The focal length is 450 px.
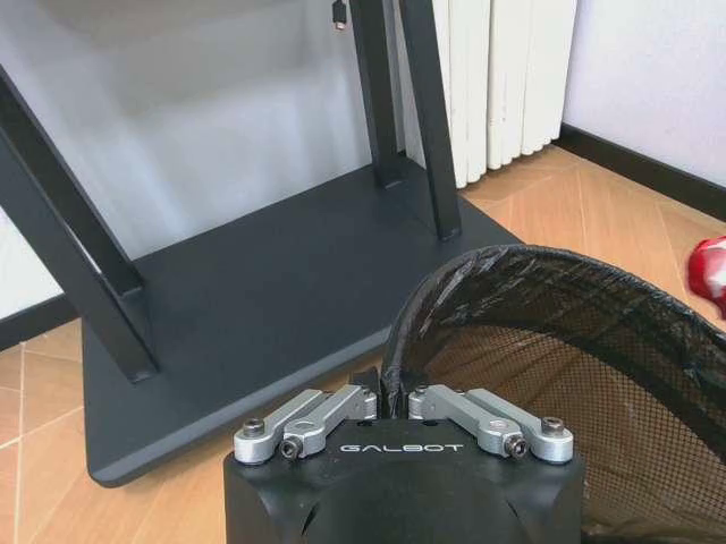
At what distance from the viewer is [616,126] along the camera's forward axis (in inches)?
37.27

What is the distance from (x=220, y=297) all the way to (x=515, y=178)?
700mm

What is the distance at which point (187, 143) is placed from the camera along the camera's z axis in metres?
0.810

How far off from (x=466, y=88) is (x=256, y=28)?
0.396 meters

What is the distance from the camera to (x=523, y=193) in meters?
0.983

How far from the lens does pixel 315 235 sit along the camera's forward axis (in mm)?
829

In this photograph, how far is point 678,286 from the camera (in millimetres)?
732

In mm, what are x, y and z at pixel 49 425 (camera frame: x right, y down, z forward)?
(-508, 235, 710)

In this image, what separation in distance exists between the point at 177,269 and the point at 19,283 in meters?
0.286

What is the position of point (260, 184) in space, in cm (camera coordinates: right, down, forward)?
(-21.9, -19.7, 92.7)

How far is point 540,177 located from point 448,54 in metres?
0.373

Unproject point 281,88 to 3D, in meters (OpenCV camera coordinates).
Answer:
(-0.158, -0.358, 0.839)

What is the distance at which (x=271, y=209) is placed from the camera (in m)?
0.912

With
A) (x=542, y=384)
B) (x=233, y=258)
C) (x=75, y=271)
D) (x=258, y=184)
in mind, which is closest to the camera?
(x=542, y=384)

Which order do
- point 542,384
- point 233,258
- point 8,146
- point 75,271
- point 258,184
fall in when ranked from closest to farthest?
point 542,384
point 8,146
point 75,271
point 233,258
point 258,184

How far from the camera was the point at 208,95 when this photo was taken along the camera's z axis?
782 mm

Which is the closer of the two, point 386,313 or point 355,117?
point 386,313

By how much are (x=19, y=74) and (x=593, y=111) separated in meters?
1.057

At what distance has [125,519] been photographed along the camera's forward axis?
1.920 feet

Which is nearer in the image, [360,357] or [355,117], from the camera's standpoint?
[360,357]

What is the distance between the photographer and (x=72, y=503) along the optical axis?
61.2cm

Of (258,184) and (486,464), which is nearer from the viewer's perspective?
(486,464)

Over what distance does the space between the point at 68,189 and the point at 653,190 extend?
3.511 ft
